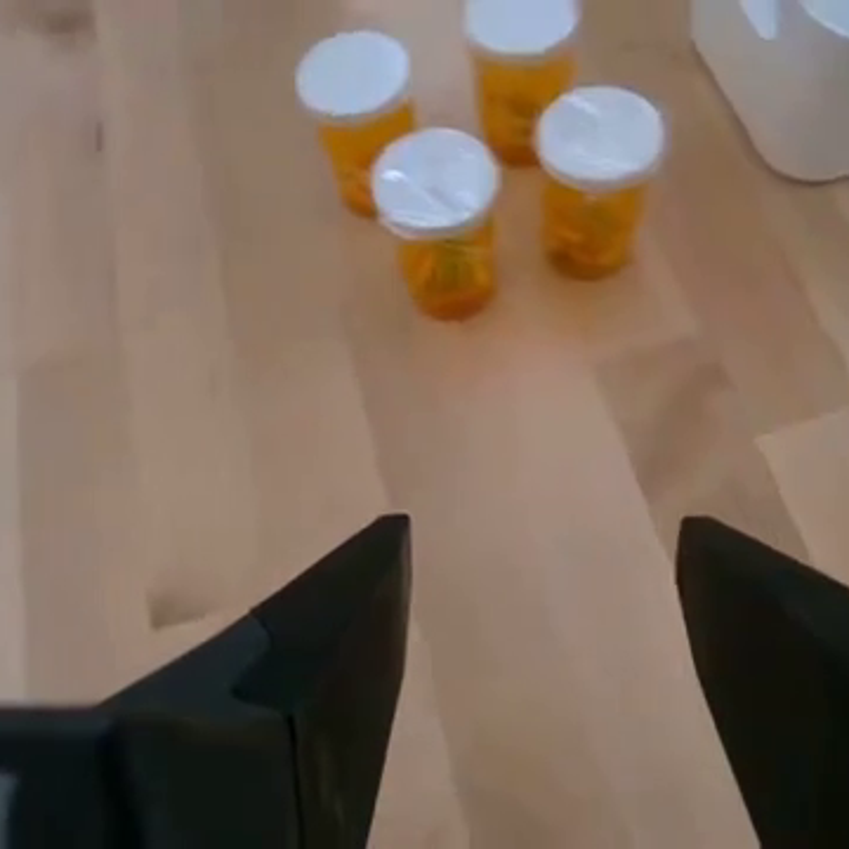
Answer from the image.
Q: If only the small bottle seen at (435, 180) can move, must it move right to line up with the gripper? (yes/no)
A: yes
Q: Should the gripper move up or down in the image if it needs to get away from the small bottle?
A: down
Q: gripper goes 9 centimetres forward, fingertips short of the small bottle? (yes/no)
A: yes
